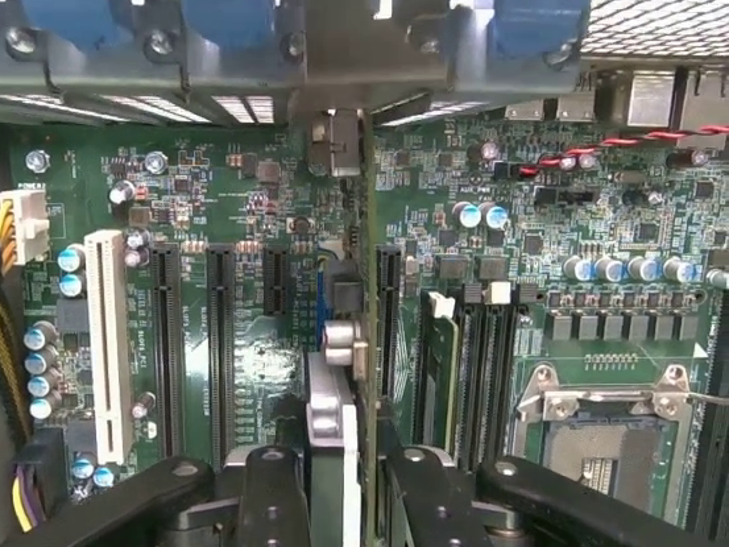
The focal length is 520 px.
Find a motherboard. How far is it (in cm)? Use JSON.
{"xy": [542, 301], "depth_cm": 20.3}
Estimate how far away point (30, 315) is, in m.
0.19
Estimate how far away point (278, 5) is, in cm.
7.6
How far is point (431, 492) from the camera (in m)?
0.09
